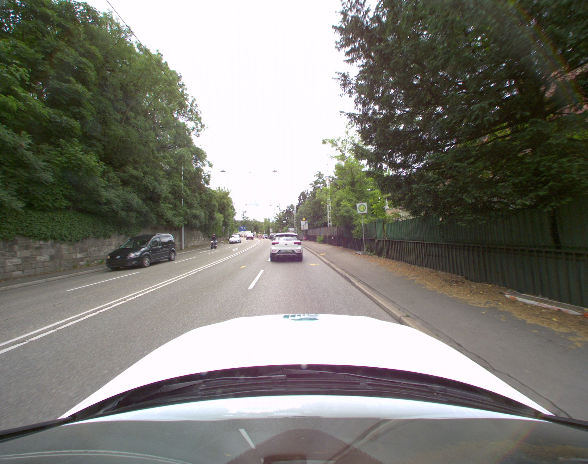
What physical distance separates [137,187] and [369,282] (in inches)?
671

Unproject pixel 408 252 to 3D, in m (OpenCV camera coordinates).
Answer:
(4.27, 0.82, 8.53)

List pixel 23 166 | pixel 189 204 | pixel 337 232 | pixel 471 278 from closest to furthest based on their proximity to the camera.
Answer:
pixel 471 278, pixel 23 166, pixel 337 232, pixel 189 204

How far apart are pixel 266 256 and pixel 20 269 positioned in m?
10.9

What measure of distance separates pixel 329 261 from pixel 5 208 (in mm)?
12941

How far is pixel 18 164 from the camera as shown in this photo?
28.5ft

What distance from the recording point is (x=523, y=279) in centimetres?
438

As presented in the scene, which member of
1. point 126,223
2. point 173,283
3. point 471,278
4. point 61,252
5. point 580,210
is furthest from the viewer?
point 126,223

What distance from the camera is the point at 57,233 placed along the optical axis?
10.8 meters

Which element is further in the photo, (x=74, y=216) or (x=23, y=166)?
(x=74, y=216)

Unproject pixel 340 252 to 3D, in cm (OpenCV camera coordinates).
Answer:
(276, 143, 1431)

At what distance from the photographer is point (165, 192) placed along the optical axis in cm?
1818

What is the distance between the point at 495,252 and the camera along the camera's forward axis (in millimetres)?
4966

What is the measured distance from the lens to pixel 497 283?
4913mm

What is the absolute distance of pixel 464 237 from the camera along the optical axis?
5810mm

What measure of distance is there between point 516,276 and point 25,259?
1707cm

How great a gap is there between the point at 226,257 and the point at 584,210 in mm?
14974

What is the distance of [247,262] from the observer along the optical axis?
11.7m

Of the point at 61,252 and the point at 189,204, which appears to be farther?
the point at 189,204

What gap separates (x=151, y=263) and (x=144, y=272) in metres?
2.72

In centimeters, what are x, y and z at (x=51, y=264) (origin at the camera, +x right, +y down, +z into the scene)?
(-1181, 162, 1052)

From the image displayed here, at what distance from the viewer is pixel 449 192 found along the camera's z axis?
4524 millimetres

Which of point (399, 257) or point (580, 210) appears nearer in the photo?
point (580, 210)
